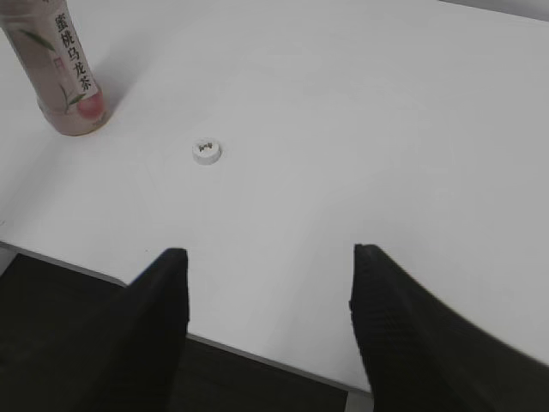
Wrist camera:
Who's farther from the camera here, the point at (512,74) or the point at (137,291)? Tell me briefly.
I think the point at (512,74).

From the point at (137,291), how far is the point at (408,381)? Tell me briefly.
roughly 58 mm

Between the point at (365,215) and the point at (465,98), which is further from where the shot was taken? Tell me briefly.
The point at (465,98) is the farther one.

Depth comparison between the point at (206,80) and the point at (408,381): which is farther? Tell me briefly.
Farther: the point at (206,80)

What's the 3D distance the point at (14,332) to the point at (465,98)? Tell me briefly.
Around 1159 mm.

